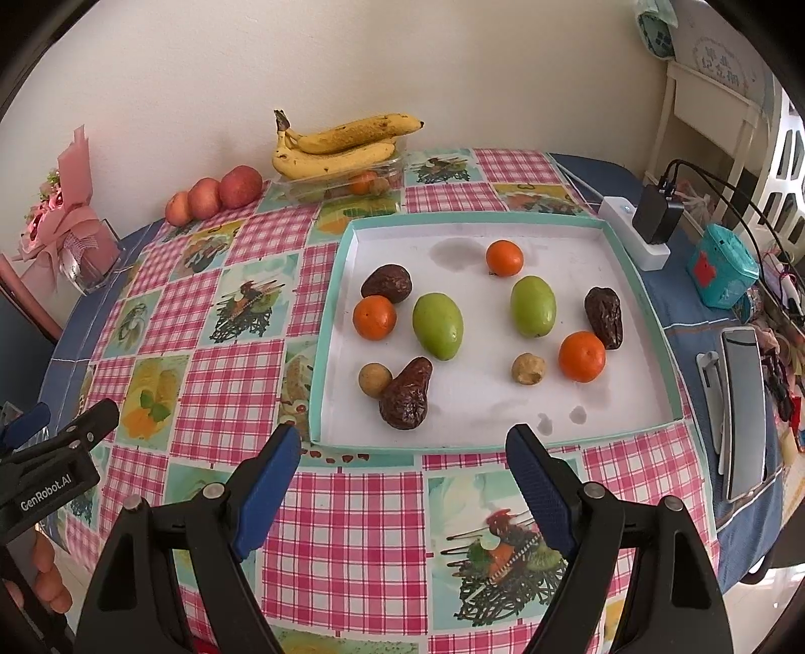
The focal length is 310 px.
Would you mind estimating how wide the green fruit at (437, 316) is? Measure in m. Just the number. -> 0.038
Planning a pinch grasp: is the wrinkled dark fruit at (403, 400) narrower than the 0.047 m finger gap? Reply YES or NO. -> YES
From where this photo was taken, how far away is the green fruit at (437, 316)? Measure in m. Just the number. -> 0.228
